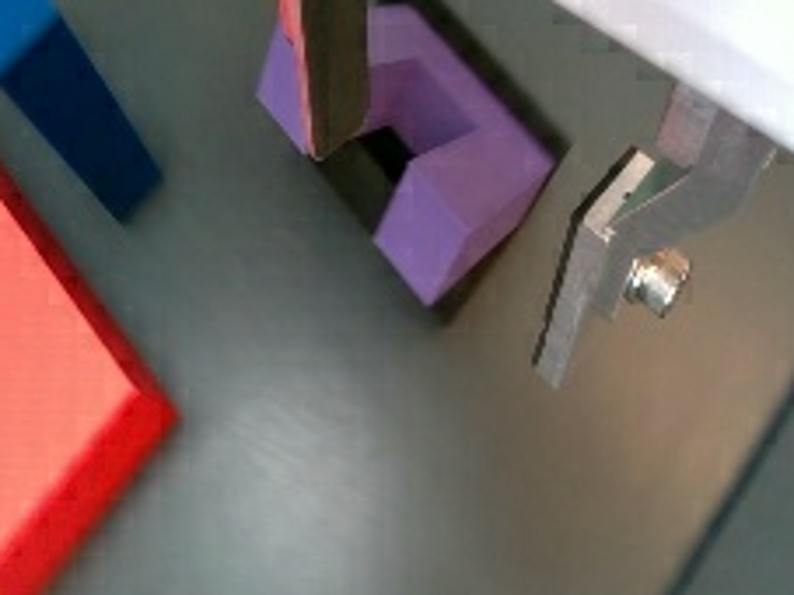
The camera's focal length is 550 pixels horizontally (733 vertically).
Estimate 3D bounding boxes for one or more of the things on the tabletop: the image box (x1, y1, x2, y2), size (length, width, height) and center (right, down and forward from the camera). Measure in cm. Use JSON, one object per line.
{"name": "blue block", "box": [0, 21, 161, 220], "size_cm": [2.9, 0.9, 9.4], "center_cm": [-13.6, -4.8, 25.4]}

